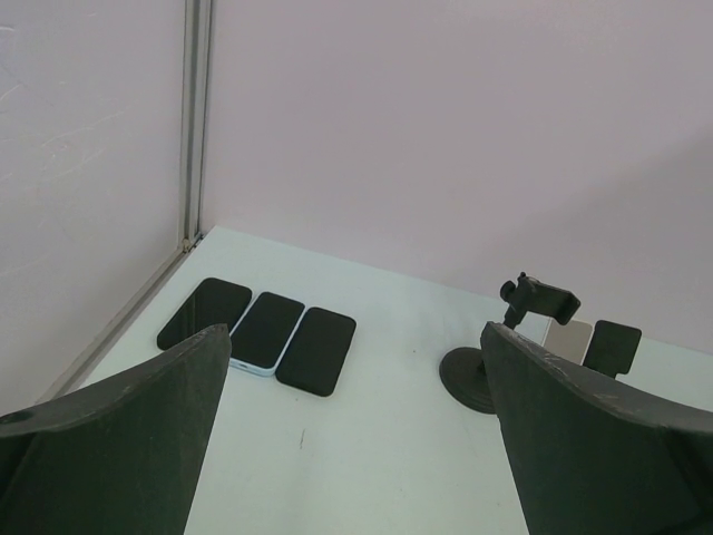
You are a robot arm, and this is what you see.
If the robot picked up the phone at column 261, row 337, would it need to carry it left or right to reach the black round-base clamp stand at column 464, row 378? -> right
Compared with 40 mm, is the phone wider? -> yes
